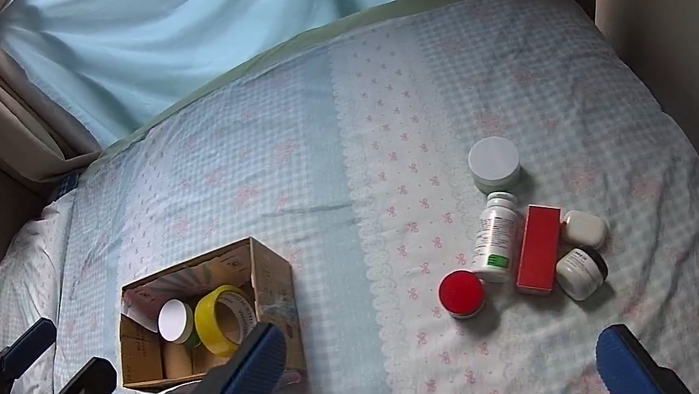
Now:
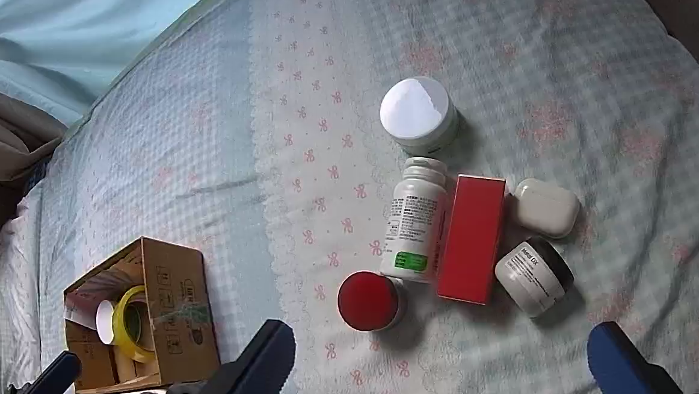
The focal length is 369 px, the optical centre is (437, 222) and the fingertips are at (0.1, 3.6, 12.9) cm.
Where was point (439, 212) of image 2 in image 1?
[514, 230]
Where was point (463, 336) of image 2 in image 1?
[530, 320]
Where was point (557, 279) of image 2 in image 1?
[600, 271]
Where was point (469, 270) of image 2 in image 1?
[539, 267]
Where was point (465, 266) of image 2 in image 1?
[536, 264]
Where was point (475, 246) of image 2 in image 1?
[543, 250]
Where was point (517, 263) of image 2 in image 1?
[573, 260]
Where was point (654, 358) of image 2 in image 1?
[665, 330]
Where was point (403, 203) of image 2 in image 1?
[492, 222]
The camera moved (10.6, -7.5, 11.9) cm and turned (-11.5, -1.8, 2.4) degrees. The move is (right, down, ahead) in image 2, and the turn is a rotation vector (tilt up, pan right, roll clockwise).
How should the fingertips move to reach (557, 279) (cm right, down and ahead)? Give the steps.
Same point in image 1: (600, 271)
Lens distortion: small
Without the rotation = (600, 271) rotated by (11.5, 1.8, -2.4) degrees = (614, 190)
Parallax in y = 190 − 279 = -89 px
Pixels from centre = 190 − 222 = -32 px
Depth = (focal length × move down − pixels from centre × move ahead) ÷ parallax = (369 × (-7.5) − (-32) × 11.9) ÷ (-89) = (-2767.5 − (-380.8)) ÷ (-89) = -2386.7 ÷ (-89) = 26.8 cm
Right of the camera ≈ 9.2 cm
Down from the camera ≈ 4.4 cm
From the fingertips = (right, down, depth) − fingertips = (9.2, 4.4, 26.8) − (0.1, 3.6, 12.9) = (9.1, 0.8, 13.9) cm
Between the fingers? no
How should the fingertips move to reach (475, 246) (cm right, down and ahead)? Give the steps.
Same point in image 1: (543, 250)
Lens distortion: small
Without the rotation = (543, 250) rotated by (11.5, 1.8, -2.4) degrees = (556, 171)
Parallax in x = 556 − 475 = 81 px
Pixels from centre = 556 − 437 = 119 px
Depth = (focal length × move right − pixels from centre × move ahead) ÷ parallax = (369 × 10.6 − 119 × 11.9) ÷ 81 = (3911.4 − 1416.1) ÷ 81 = 2495.3 ÷ 81 = 30.8 cm
Right of the camera = (x − centre x) × depth ÷ focal length = (475 − 437) × 30.8 ÷ 369 = 3.2 cm
Down from the camera = (y − centre y) × depth ÷ focal length = (246 − 222) × 30.8 ÷ 369 = 2.0 cm
From the fingertips = (right, down, depth) − fingertips = (3.2, 2.0, 30.8) − (0.1, 3.6, 12.9) = (3.1, -1.6, 17.9) cm
Between the fingers? no
